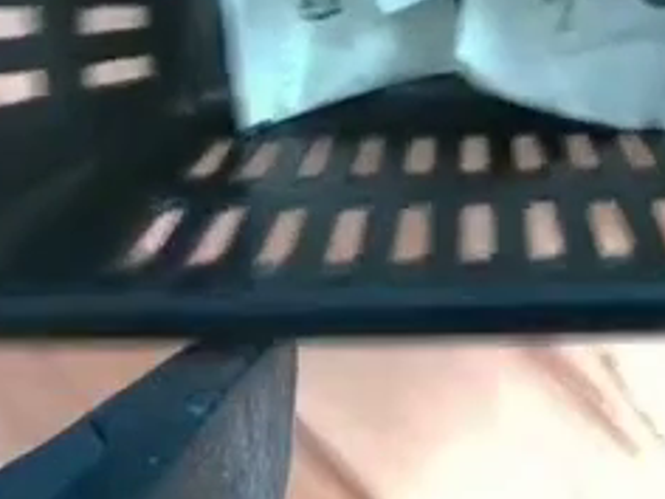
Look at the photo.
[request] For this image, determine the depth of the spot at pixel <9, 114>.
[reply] 4.0 in
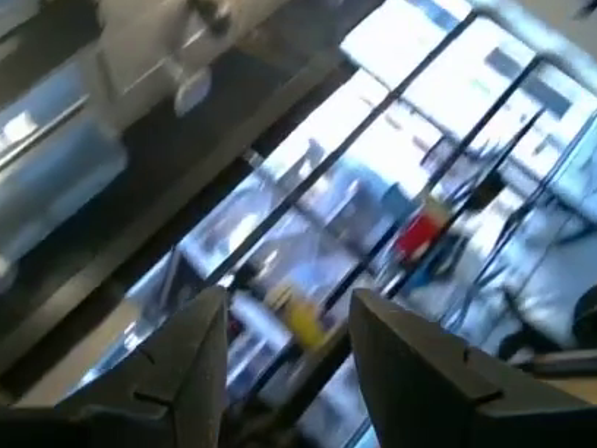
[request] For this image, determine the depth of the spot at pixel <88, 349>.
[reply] 105.0 in
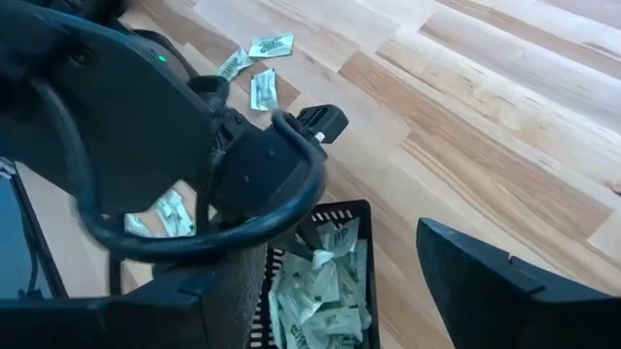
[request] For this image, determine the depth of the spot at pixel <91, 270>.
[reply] 16.5 in
